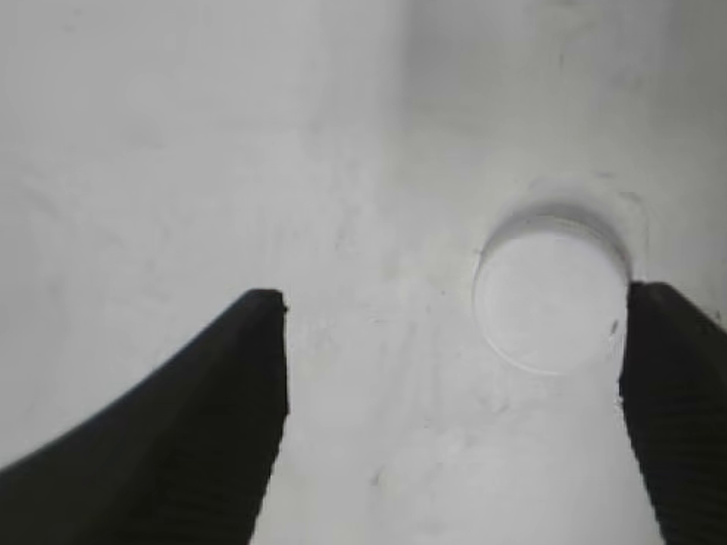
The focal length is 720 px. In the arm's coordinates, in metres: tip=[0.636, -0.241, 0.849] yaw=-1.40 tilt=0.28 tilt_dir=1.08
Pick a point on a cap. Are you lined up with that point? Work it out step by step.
Cap: pixel (551, 296)
Where the gripper would land: (511, 221)
Gap right in the image ≈ 0.012 m
Gap up in the image ≈ -0.020 m
Image right, in the arm's axes = (cos(yaw), sin(yaw)) = (cos(-1.40), sin(-1.40)) = (0.170, -0.985)
Image up, in the arm's axes = (-sin(yaw), cos(yaw)) = (0.985, 0.170)
Move = gap right × image right + gap up × image up = 0.012 × (0.170, -0.985) + (-0.020) × (0.985, 0.170) = (-0.018, -0.015) m
Goal = tip + move = (0.636, -0.241) + (-0.018, -0.015) = (0.618, -0.256) m
Distance to move = √((-0.018)² + (-0.015)²) = 0.023 m
Lined up (within 0.02 m)? 0.023 ≥ 0.02, so no
